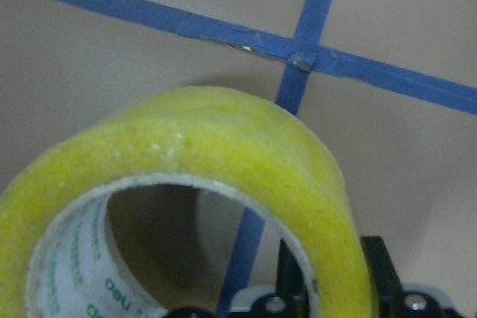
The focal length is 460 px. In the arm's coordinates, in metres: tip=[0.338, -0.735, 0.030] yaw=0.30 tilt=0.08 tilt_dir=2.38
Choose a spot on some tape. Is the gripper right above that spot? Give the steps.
Tape: pixel (51, 280)
Going straight down, the gripper lands at: (330, 266)
Gap right in the image ≈ -0.093 m
Gap up in the image ≈ 0.001 m
Image right, in the arm's axes = (cos(yaw), sin(yaw)) = (cos(0.30), sin(0.30)) = (0.955, 0.296)
Image up, in the arm's axes = (-sin(yaw), cos(yaw)) = (-0.296, 0.955)
Move = gap right * image right + gap up * image up = -0.093 * (0.955, 0.296) + 0.001 * (-0.296, 0.955) = (-0.089, -0.027) m
Goal = tip + move = (0.338, -0.735) + (-0.089, -0.027) = (0.249, -0.762) m
Distance to move = sqrt((-0.089)^2 + (-0.027)^2) = 0.093 m
Lined up (within 0.02 m)? 0.093 >= 0.02, so no
